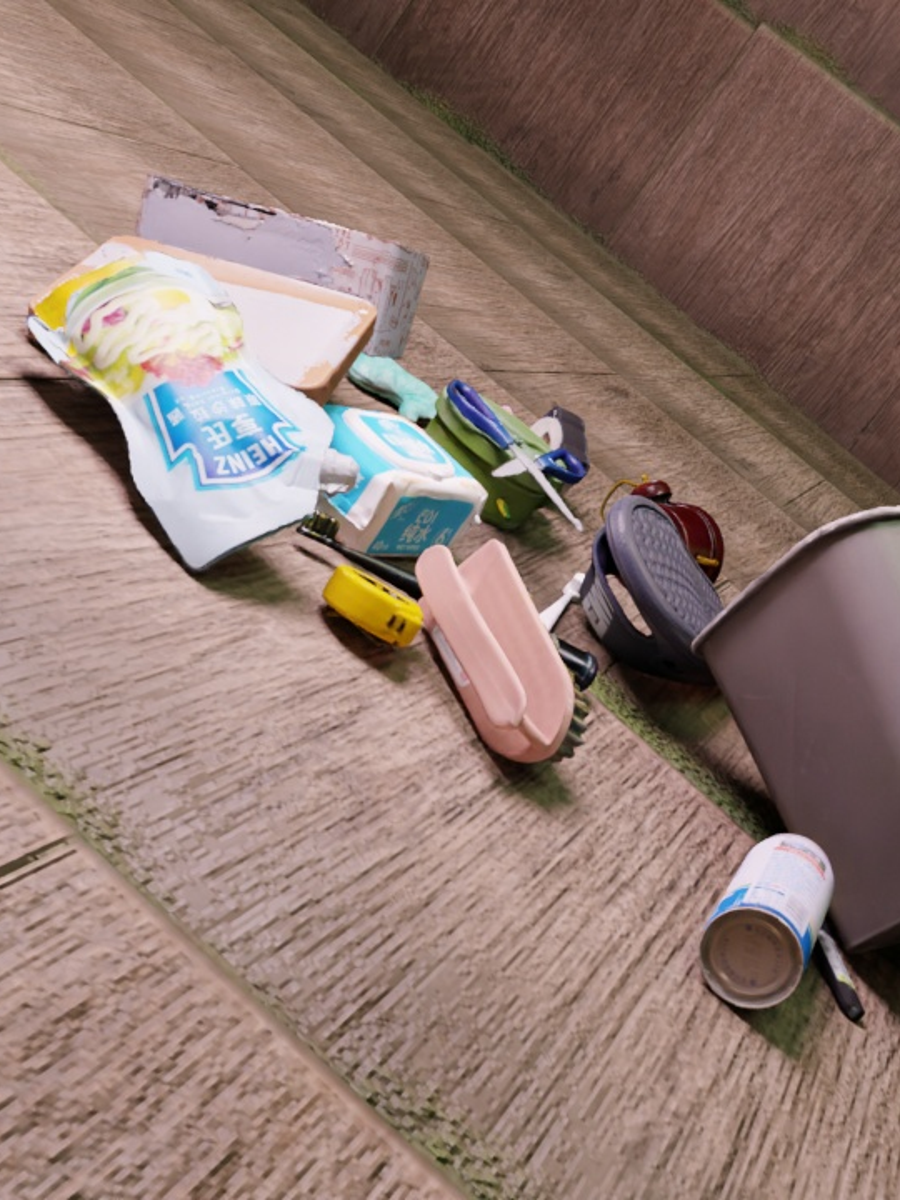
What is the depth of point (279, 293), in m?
0.916
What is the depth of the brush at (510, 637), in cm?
84.2
